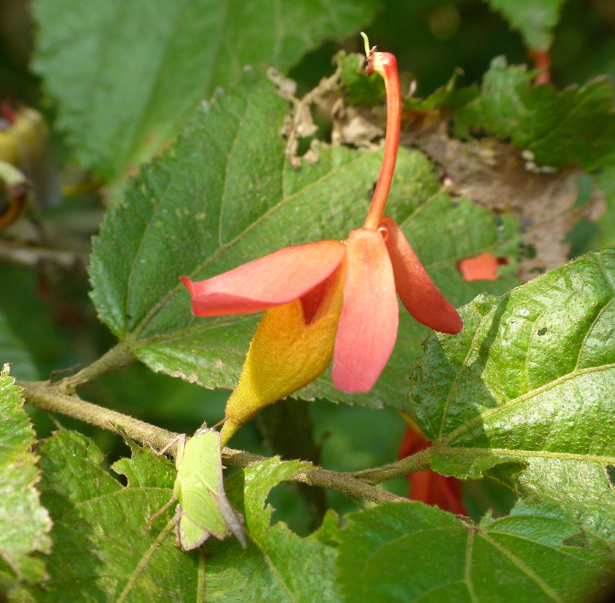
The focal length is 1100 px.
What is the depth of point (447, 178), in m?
0.230
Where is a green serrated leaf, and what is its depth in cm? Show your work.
Location: (259, 219)
Opposite edges: (93, 253), (511, 219)
Apparent size = √((511 − 93)² + (253 − 219)²) = 419 px
Physical size ≈ 8.2 cm
Distance = focal length × physical size ÷ apparent size = 1100 × 8.2 ÷ 419 = 21.5 cm
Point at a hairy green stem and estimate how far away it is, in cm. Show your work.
Location: (229, 455)
Opposite edges: (23, 394), (404, 498)
Apparent size = √((404 − 23)² + (498 − 394)²) = 395 px
Physical size ≈ 6.4 cm
Distance = focal length × physical size ÷ apparent size = 1100 × 6.4 ÷ 395 = 17.8 cm
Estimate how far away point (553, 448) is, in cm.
17.2
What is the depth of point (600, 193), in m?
0.239
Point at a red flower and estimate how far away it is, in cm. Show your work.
Location: (347, 270)
Opposite edges: (273, 400), (396, 63)
Apparent size = √((396 − 273)² + (400 − 63)²) = 359 px
Physical size ≈ 5.1 cm
Distance = focal length × physical size ÷ apparent size = 1100 × 5.1 ÷ 359 = 15.6 cm
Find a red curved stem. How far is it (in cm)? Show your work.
Location: (391, 135)
Opposite edges: (375, 229), (390, 54)
Apparent size = √((390 − 375)² + (229 − 54)²) = 176 px
Physical size ≈ 2.6 cm
Distance = focal length × physical size ÷ apparent size = 1100 × 2.6 ÷ 176 = 16.2 cm
